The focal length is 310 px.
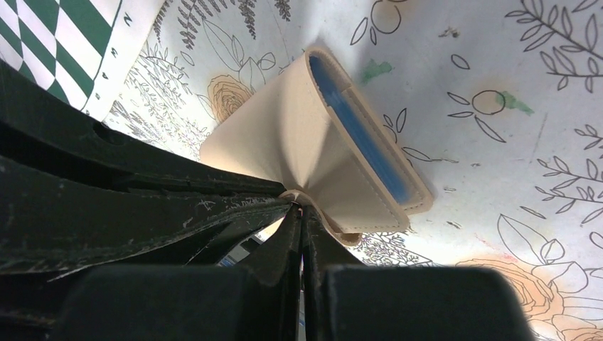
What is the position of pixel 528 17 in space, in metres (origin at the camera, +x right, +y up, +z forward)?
(0.054, 0.037, 0.073)

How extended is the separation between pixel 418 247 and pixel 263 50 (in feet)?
0.366

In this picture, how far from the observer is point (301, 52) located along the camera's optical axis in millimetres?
115

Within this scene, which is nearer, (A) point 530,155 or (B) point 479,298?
(B) point 479,298

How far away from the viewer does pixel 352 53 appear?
103 mm

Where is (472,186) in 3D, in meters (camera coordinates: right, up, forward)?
(0.060, -0.004, 0.109)

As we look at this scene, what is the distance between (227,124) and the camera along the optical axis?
0.499 ft

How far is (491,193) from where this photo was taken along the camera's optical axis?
10.6 cm

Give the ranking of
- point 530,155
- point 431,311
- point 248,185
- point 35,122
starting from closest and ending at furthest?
1. point 431,311
2. point 35,122
3. point 530,155
4. point 248,185

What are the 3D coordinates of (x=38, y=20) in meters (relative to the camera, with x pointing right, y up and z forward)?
(-0.190, 0.110, 0.218)

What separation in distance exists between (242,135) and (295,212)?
0.147 feet

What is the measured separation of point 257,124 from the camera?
0.444 ft

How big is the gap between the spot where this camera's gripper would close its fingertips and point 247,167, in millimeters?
35

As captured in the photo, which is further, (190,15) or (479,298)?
(190,15)

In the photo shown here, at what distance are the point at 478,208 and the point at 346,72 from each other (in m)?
0.069

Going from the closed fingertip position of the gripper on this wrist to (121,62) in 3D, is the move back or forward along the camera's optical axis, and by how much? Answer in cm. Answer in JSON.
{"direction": "forward", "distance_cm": 4.0}

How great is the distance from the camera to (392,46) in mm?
95

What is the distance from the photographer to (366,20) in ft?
0.309

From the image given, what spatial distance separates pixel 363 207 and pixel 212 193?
2.36 inches

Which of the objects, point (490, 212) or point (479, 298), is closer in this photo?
point (479, 298)

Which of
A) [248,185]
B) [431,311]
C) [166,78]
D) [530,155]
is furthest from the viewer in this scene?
[166,78]

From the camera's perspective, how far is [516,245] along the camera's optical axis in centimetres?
11.3

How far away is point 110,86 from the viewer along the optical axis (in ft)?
0.721

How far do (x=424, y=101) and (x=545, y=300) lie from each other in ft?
0.314

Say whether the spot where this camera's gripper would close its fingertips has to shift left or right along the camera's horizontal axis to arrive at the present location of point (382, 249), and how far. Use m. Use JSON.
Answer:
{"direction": "right", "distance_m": 0.042}

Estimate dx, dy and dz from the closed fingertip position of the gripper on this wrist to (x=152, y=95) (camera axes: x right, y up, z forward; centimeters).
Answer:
(-9.7, 6.9, 4.7)

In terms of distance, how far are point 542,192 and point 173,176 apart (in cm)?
11.6
